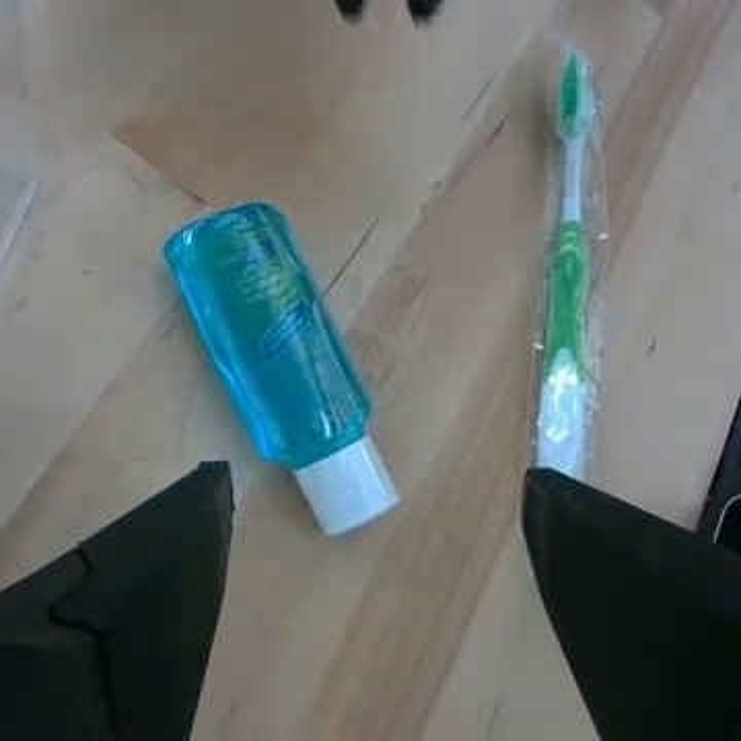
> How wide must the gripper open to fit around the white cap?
Approximately 2.1 centimetres.
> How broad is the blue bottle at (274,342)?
Approximately 3.3 centimetres.
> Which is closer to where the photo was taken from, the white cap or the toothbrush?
The white cap.
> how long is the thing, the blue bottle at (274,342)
Approximately 8.8 centimetres.
